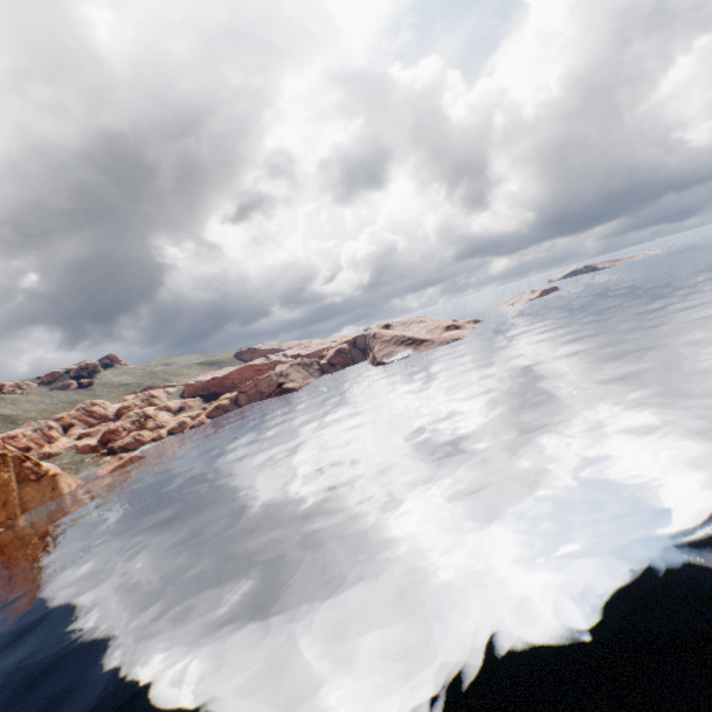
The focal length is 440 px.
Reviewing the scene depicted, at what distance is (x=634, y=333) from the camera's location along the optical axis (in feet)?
232

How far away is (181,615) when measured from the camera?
31.4m

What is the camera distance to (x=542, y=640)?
1971 cm

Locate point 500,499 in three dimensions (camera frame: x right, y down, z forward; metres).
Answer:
(10.91, 10.83, 32.95)

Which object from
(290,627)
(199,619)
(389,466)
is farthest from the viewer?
(389,466)

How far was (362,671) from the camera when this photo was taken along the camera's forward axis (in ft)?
69.9

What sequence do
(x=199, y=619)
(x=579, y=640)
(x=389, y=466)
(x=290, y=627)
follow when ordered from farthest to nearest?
(x=389, y=466) > (x=199, y=619) > (x=290, y=627) > (x=579, y=640)

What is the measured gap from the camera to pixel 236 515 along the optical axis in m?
47.3

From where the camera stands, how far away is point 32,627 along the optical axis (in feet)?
121

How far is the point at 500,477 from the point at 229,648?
2315cm

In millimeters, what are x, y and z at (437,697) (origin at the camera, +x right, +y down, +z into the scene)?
(3454, 14442, 18623)

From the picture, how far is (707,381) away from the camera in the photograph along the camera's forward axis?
4222 cm

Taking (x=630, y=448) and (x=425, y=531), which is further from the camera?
(x=630, y=448)

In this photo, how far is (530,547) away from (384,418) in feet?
139

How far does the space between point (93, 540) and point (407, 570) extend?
45012 mm

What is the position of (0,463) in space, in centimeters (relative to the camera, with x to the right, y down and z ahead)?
(-6449, 1966, 8119)

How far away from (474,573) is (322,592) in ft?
32.7

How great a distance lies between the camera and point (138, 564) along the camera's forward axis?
140ft

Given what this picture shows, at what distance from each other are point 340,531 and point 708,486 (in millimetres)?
25551

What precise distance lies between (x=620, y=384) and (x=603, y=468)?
2097 centimetres

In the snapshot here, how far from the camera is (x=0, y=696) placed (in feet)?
94.8

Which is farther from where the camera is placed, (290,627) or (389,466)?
(389,466)

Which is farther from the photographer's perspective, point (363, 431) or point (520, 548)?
point (363, 431)
